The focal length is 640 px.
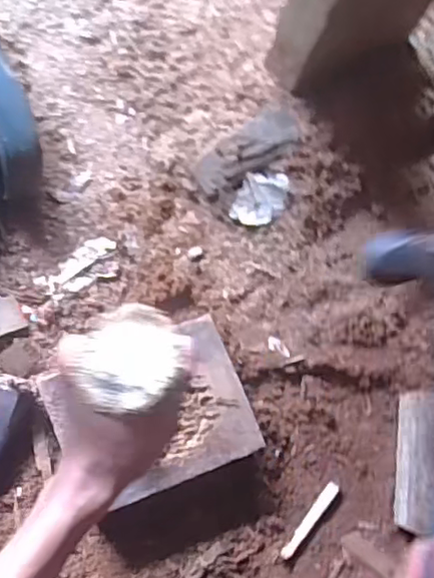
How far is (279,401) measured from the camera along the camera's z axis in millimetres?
653

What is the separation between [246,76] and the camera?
0.722 m

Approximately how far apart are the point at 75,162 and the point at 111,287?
145 millimetres

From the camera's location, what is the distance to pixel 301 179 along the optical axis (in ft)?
2.261

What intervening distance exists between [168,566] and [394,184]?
1.550ft

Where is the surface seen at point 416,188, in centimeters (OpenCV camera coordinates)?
(20.9, -9.8, 75.6)

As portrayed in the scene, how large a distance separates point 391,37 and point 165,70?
22.3cm

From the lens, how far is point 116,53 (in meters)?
0.750

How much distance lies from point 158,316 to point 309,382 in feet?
1.185

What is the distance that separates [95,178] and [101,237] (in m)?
0.069

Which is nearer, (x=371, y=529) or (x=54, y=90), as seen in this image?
(x=371, y=529)

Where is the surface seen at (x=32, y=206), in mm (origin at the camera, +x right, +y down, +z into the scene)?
(-191, -82, 670)

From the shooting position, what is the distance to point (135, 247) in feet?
2.254

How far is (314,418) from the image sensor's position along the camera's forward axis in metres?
0.658

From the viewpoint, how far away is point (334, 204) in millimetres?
701

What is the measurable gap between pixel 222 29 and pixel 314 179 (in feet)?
0.647

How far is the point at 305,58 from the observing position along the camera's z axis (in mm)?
662

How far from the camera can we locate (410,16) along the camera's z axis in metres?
0.678

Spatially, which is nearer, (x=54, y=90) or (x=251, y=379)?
(x=251, y=379)

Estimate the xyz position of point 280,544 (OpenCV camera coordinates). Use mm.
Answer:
(64, 254, 615)
